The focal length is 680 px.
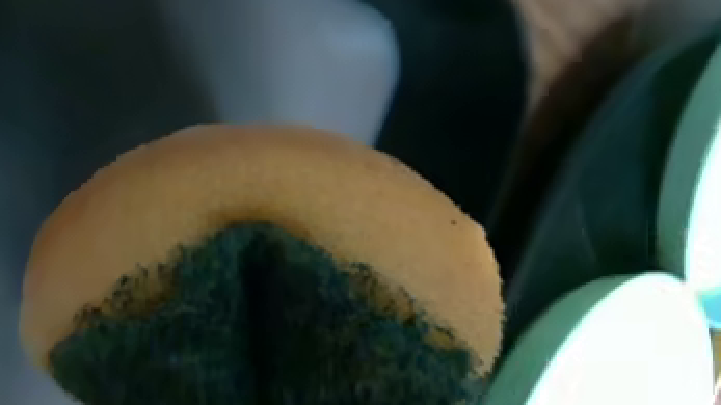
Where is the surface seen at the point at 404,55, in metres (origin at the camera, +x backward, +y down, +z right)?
(-0.200, -0.044, 0.012)

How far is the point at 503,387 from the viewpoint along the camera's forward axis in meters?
0.25

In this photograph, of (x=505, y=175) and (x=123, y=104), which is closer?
(x=123, y=104)

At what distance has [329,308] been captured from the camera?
67 mm

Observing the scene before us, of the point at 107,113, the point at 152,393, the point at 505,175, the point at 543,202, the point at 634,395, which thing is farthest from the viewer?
the point at 634,395

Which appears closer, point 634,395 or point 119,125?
point 119,125

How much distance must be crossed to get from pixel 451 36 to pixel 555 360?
128 millimetres

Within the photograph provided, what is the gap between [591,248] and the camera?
302 millimetres

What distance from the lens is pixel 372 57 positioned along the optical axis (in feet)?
0.65

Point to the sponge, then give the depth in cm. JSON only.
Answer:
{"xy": [260, 306], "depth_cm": 6.7}

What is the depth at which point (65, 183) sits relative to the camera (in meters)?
0.14

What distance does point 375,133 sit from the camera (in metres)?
0.20

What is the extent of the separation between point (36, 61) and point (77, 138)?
19mm

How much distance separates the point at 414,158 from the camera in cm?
19.6

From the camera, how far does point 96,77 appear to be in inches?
5.56

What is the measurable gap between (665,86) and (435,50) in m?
0.16

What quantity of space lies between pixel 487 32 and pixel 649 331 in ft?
0.65

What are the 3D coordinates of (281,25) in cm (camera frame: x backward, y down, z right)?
(-17.2, -4.6, -2.1)
